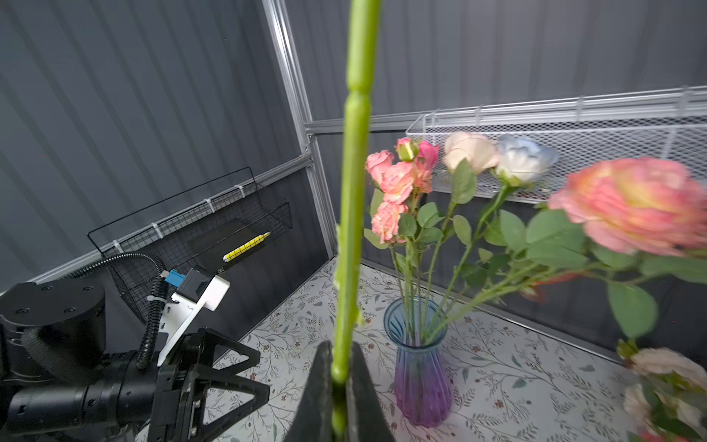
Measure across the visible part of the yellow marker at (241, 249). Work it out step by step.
Actual span ~ 12.3 cm
Edges: (223, 260), (270, 232)
Apparent span = sqrt((270 - 223)**2 + (260 - 232)**2) = 55 px
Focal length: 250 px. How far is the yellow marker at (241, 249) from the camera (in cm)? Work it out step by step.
Distance = focal length * actual span / apparent span = 250 * 12.3 / 55 = 55.9 cm
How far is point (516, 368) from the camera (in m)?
0.514
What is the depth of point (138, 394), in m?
0.232
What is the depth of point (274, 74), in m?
0.739
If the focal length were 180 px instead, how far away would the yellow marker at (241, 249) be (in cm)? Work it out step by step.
Distance = focal length * actual span / apparent span = 180 * 12.3 / 55 = 40.3 cm
